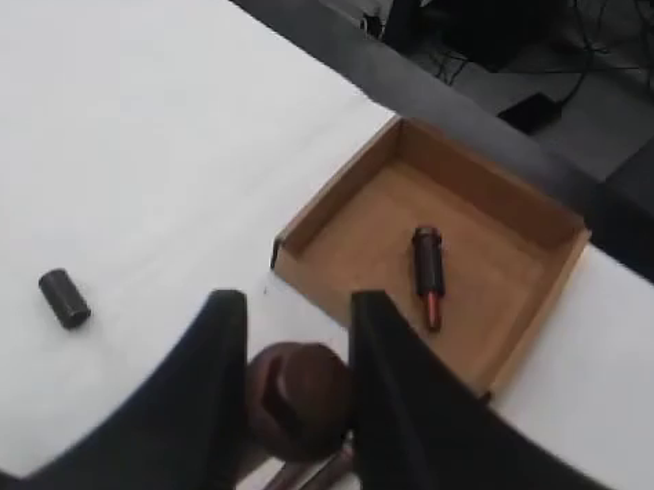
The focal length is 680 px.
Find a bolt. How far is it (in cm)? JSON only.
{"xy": [295, 398], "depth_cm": 10.7}
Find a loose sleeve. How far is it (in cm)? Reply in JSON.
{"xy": [66, 297], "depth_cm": 40.0}
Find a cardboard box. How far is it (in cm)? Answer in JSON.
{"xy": [340, 227], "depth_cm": 47.6}
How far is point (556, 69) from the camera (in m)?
1.756
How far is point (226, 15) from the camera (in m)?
0.608
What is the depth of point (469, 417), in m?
0.079
